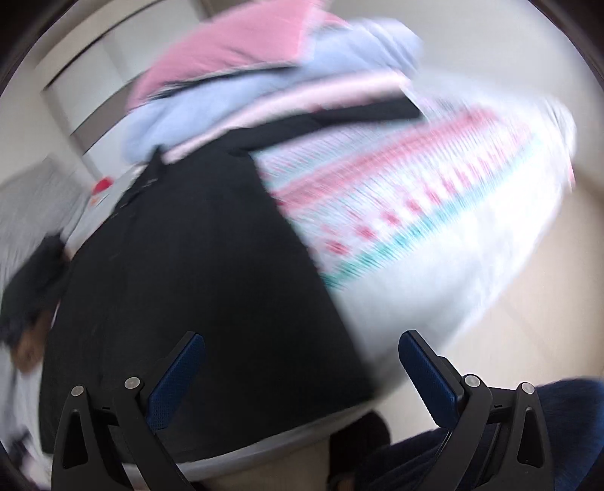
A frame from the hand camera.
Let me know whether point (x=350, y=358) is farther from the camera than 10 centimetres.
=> yes
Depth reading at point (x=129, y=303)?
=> Maybe 22.4 centimetres.
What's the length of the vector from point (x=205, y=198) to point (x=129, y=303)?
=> ~17.9 centimetres
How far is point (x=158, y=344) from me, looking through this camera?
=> 17.7 centimetres, roughly.
